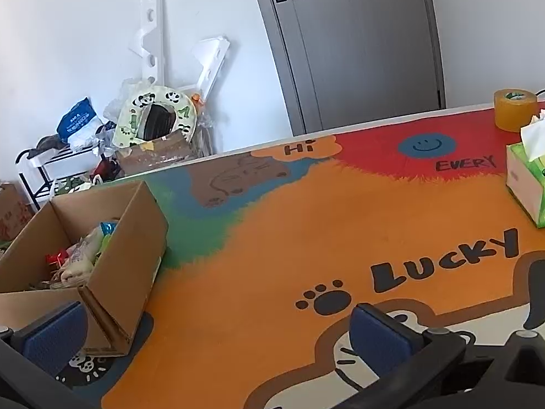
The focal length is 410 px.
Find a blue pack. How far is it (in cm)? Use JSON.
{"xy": [83, 113], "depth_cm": 217.9}
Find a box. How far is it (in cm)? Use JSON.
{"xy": [114, 296], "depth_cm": 37.2}
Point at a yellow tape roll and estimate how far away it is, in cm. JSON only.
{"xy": [514, 105], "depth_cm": 50.0}
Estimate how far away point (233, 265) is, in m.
0.468
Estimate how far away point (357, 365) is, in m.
0.303
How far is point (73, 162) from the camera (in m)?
2.244
